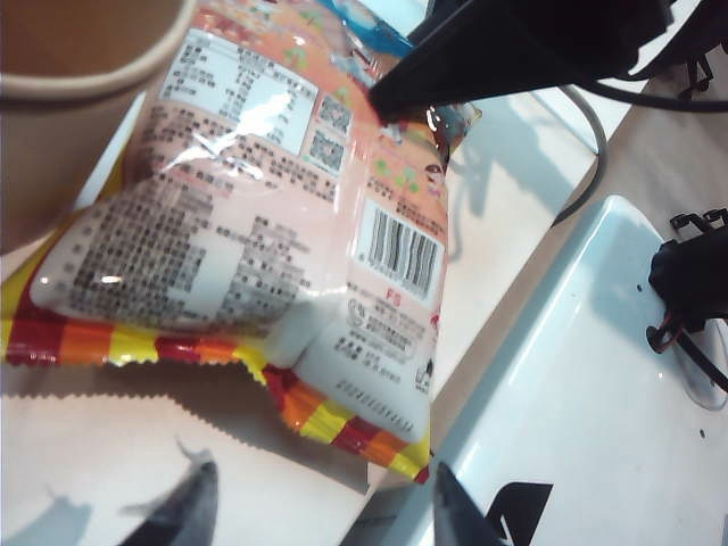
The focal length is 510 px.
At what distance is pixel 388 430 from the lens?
0.169 meters

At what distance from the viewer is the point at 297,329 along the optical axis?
151 mm

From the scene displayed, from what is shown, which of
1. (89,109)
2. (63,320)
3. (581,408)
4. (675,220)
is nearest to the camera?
(89,109)

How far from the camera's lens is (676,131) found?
2.622 meters

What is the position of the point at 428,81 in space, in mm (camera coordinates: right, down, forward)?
(19, -68, 181)

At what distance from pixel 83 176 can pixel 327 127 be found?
72 millimetres

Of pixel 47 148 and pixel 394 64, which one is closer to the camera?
pixel 47 148

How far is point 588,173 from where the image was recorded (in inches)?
15.31

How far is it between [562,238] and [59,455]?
1.046 feet

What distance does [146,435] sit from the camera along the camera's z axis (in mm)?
162

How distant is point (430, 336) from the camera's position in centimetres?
17.7

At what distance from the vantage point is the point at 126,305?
0.130 m

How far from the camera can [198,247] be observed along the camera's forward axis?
5.32 inches

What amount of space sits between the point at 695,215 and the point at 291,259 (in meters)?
2.698

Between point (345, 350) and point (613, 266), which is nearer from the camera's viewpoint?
point (345, 350)

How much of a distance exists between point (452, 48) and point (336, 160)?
58mm

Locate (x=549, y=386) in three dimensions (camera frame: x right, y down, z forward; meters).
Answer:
(0.095, 0.061, 0.281)

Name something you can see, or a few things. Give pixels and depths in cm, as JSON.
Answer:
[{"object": "bag", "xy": [251, 229], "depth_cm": 14.3}]
